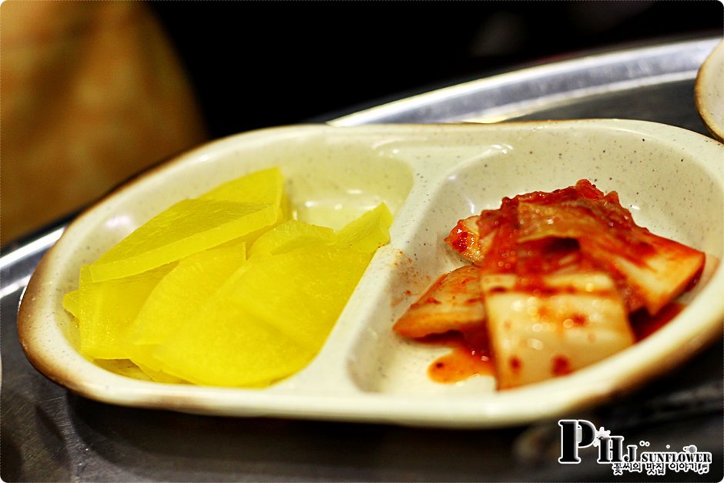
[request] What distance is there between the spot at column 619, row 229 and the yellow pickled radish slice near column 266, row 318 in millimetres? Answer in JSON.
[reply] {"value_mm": 82}
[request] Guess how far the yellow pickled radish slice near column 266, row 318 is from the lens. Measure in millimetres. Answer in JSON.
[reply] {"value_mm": 235}
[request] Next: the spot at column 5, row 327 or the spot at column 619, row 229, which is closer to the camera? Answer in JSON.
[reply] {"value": "spot at column 619, row 229"}
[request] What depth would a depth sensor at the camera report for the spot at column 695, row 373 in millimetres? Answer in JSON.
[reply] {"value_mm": 210}
